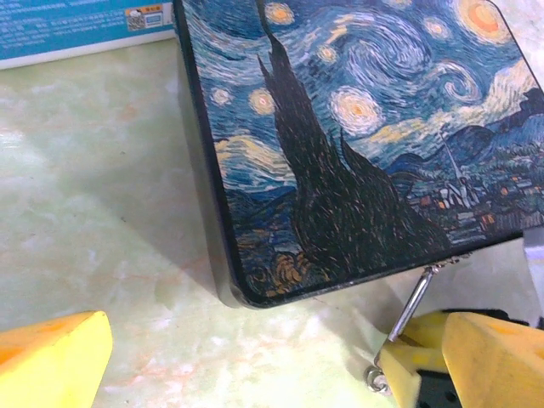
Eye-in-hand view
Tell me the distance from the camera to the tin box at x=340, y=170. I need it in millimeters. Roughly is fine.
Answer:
170mm
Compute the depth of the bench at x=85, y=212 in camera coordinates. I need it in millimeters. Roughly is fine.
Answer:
213mm
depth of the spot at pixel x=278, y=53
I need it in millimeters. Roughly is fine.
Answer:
183mm
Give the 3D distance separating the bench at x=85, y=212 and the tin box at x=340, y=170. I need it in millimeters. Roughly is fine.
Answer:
162mm
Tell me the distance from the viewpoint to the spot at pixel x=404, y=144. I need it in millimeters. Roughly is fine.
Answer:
187mm
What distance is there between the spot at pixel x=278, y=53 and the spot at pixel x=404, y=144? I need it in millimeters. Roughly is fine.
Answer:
87mm
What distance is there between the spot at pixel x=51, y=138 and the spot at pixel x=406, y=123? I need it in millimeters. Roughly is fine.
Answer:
228mm
